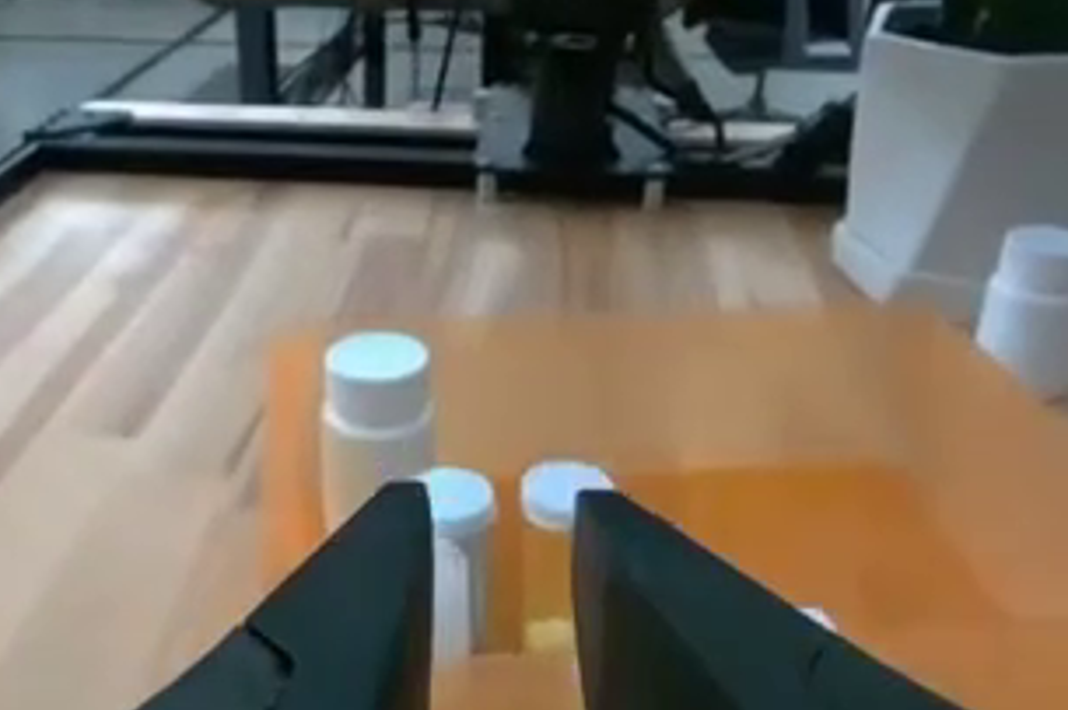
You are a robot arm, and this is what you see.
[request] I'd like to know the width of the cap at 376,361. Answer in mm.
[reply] 34
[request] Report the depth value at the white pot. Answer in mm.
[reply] 518
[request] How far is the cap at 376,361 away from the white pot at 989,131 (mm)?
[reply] 326
